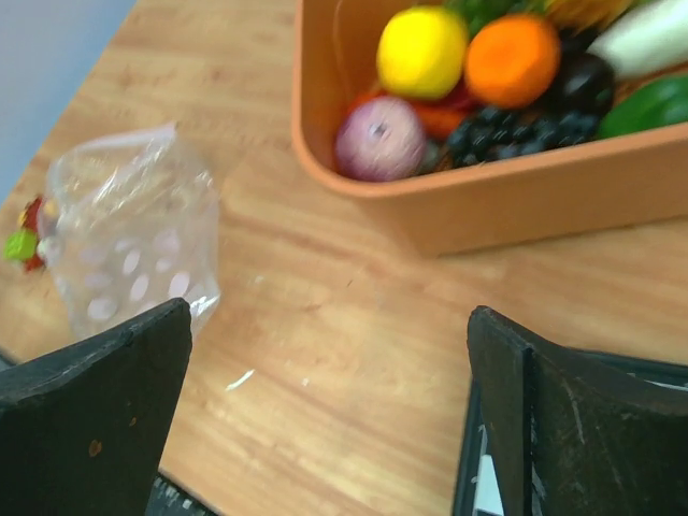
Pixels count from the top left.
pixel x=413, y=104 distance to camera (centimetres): 40.2
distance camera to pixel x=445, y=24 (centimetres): 36.8
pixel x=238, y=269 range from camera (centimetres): 51.5
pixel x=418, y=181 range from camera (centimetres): 28.1
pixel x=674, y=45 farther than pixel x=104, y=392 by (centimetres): 26.2
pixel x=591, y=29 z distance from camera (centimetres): 38.0
